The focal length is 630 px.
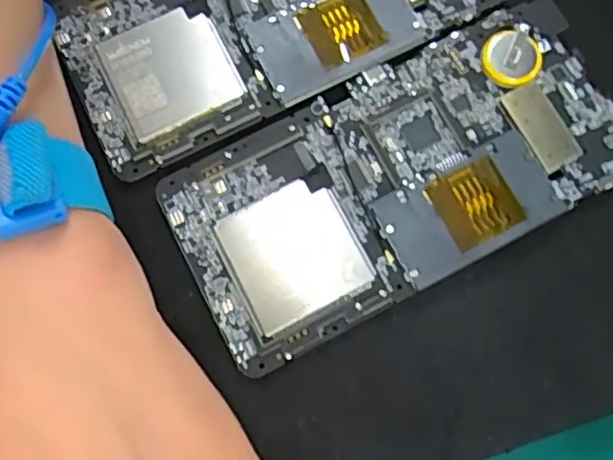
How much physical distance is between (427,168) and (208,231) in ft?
0.25

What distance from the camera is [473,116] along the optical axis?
0.22 m

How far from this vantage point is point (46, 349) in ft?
0.52

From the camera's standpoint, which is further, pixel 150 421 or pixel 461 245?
pixel 461 245

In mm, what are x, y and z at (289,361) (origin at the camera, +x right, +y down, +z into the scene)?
(-6, 41, 206)

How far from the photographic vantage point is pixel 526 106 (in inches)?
8.41

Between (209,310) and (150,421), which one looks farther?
(209,310)

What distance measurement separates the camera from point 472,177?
0.21 m

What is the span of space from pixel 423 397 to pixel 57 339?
0.376 ft

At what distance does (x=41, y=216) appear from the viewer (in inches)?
5.91

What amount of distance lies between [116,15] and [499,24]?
0.447ft

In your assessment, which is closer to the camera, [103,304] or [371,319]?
[103,304]

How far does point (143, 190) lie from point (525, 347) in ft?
0.45

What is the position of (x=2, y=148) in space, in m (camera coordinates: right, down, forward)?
(-0.072, -0.019, 0.146)

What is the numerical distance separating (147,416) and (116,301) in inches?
1.22

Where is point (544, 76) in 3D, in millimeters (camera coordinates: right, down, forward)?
(82, -53, 216)

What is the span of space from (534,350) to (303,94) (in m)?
0.11

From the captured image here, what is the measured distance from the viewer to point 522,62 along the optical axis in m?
0.21

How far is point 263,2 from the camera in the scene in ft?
0.72

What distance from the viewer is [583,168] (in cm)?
21.3

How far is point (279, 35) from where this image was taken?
0.710 feet
